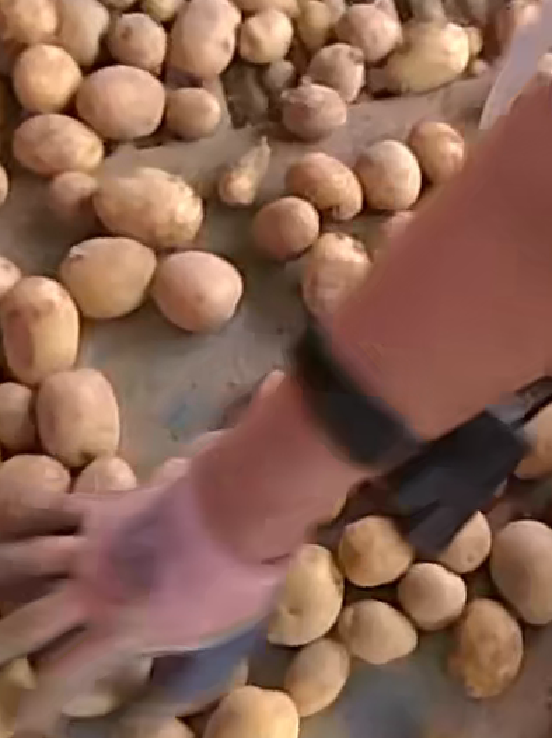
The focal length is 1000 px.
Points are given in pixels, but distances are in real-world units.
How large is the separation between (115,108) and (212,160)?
6.4 cm

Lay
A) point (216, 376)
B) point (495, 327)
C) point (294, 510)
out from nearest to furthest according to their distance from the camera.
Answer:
1. point (495, 327)
2. point (294, 510)
3. point (216, 376)

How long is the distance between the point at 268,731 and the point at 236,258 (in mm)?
266

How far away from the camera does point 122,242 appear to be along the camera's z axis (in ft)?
1.861

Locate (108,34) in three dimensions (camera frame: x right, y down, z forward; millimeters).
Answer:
(-101, -201, 618)

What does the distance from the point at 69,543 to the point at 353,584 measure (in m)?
0.145

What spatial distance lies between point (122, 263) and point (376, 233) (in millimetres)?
147

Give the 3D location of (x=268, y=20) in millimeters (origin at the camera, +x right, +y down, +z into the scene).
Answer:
(-4, -216, 631)

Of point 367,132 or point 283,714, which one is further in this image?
point 367,132

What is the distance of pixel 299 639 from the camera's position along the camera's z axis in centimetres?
50.5

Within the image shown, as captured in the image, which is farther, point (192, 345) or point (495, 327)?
point (192, 345)

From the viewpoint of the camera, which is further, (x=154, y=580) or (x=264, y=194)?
(x=264, y=194)

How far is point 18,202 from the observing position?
2.018 ft

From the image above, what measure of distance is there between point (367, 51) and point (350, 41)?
1.3 centimetres

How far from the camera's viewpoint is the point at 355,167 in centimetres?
59.2

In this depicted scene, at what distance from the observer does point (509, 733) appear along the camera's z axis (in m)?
0.504

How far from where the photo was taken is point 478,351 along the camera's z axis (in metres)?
0.360

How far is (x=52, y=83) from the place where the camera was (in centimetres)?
60.6

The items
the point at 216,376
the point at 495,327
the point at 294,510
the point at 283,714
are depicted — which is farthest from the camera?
the point at 216,376

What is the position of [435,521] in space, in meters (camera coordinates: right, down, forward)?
(0.066, 0.063, 0.412)

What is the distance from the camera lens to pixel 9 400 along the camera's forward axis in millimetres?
550

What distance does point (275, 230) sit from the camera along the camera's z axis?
1.910 ft

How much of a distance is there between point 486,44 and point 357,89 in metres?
0.093
